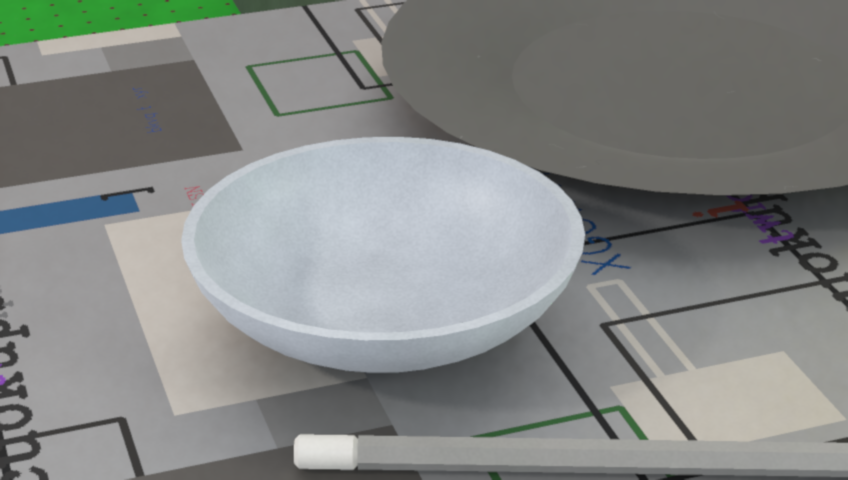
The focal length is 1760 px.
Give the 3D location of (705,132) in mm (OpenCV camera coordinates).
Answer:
(82, -31, 510)

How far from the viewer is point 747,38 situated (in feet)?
1.860

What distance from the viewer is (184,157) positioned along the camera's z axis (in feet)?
1.660

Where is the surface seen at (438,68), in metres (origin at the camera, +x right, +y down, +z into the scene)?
(0.004, -0.052, 0.529)

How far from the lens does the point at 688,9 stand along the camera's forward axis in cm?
58.7

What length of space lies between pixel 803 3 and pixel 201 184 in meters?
0.215

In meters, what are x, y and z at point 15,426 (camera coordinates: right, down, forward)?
(-0.092, 0.042, 0.395)

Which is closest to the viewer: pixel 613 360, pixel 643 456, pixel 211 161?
pixel 643 456

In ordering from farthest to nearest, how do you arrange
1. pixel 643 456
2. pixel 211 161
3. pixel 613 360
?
pixel 211 161 → pixel 613 360 → pixel 643 456

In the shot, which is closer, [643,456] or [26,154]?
[643,456]

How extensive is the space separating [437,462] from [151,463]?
63mm

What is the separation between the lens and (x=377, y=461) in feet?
1.236

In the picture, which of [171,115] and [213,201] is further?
[171,115]

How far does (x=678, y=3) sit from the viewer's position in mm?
588

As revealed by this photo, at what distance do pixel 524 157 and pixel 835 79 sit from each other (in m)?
0.122

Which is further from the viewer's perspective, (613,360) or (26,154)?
(26,154)

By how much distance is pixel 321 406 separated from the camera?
1.316 feet

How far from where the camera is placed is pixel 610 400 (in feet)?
1.321

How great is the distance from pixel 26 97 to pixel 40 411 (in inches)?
6.57

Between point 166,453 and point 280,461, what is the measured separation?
0.025 m

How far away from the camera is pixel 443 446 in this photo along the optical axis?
377 mm

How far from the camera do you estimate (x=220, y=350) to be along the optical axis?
42.1cm

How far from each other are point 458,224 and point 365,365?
7.6 centimetres
